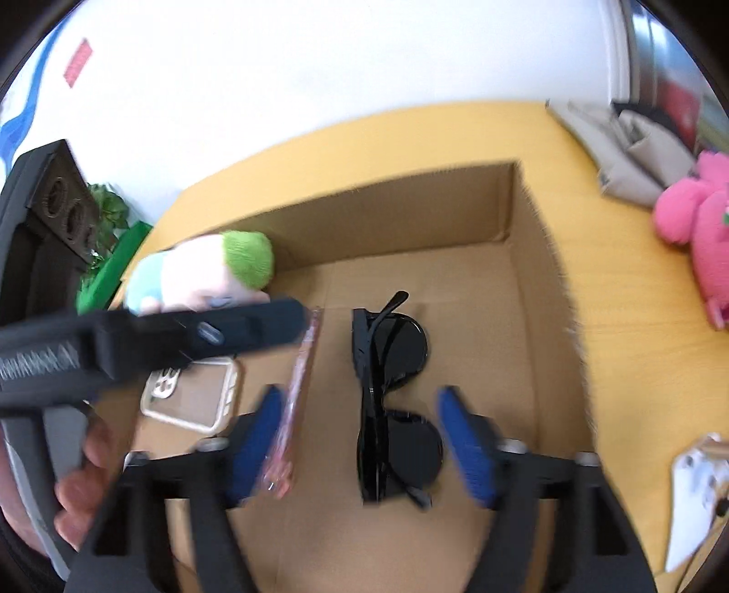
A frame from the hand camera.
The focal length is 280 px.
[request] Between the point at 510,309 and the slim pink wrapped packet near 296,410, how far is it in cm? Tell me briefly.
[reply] Looks like 16.2 centimetres.
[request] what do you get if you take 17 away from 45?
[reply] 45 minus 17 is 28.
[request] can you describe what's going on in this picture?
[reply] a gripper with blue-padded fingers is held over an open cardboard box on a wooden table. there are a few items in the box, including dark sunglasses, a slim pink packet, a clear-looking phone case and a soft toy. more stuff, like a bright pink plush and some grey fabric, sits on the table around it.
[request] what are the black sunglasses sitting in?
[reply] they're in the open cardboard box.
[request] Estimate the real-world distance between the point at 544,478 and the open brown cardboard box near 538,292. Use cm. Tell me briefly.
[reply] About 11.8 centimetres, straight-line.
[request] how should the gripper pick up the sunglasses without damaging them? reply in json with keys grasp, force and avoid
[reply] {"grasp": "close across the folded frame and arms", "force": "gentle", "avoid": "pressing on or scratching the lenses"}
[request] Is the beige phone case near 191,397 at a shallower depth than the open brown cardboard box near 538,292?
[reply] nope
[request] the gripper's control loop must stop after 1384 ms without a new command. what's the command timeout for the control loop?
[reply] 1384 ms
